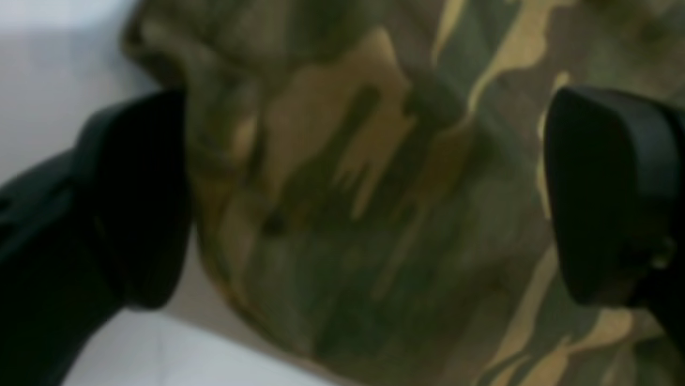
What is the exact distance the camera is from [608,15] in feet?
0.398

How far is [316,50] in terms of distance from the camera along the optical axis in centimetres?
10.7

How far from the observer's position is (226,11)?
0.102 metres

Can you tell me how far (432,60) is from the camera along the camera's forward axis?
111 millimetres

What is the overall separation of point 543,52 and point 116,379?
0.130 m

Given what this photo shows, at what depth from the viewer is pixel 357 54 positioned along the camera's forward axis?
0.108 meters

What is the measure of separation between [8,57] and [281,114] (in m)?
0.059

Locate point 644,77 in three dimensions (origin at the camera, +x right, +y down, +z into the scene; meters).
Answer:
(0.080, -0.031, 0.126)

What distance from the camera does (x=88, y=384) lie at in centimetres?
13.0

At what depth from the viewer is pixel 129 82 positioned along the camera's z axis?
0.112 metres

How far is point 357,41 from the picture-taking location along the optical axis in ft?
0.353

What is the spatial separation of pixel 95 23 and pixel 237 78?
3.6cm

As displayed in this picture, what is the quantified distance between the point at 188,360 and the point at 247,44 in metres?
0.078

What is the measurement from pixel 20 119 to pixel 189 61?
0.042m

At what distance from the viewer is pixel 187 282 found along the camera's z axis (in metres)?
0.121

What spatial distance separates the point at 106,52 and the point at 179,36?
0.022 metres

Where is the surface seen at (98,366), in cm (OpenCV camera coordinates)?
(-5.7, 4.1, 12.9)

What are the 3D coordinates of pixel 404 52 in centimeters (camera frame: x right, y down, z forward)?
(1.4, -3.1, 10.9)
